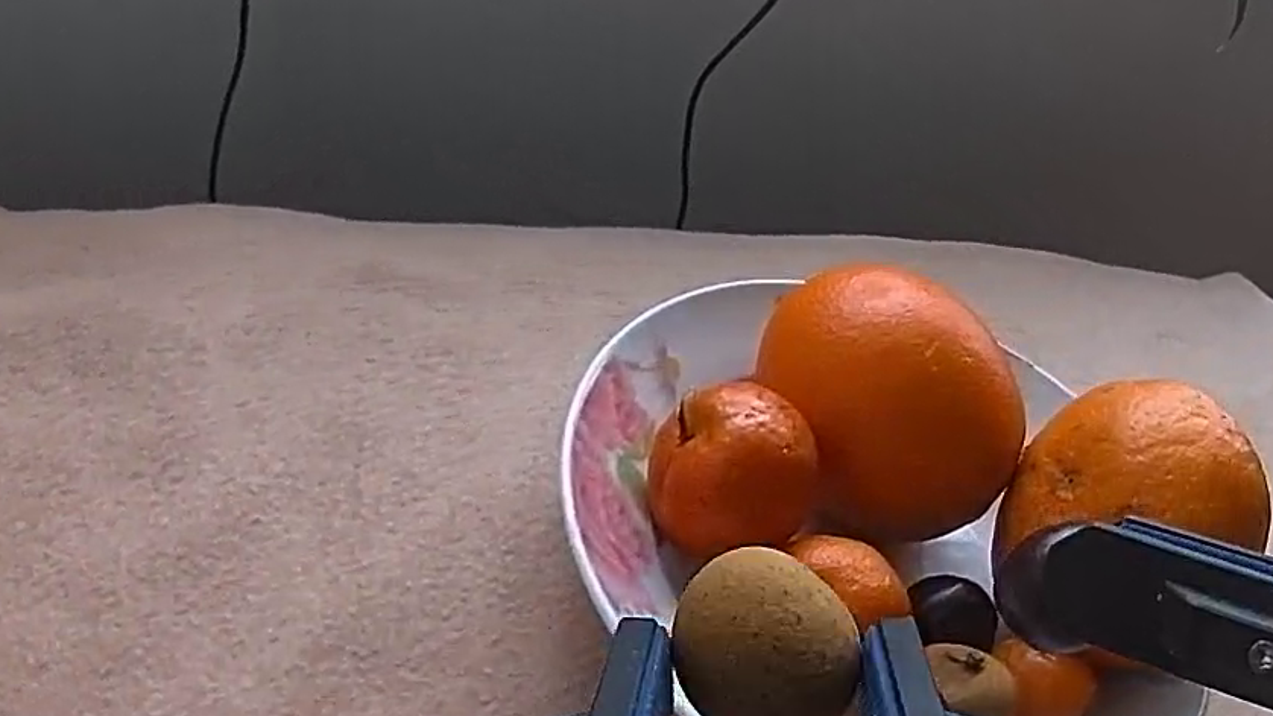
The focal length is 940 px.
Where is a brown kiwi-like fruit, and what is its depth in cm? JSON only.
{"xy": [976, 687], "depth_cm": 19.1}
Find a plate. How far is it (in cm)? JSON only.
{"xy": [696, 338], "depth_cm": 25.8}
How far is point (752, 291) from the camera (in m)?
0.273
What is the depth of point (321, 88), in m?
0.376
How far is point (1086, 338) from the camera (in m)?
0.390
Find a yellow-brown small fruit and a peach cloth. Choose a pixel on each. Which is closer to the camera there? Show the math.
Yellow-brown small fruit: at (764, 633), depth ≈ 11.4 cm
Peach cloth: at (12, 572), depth ≈ 16.0 cm
Depths: 11.4 < 16.0
Answer: yellow-brown small fruit
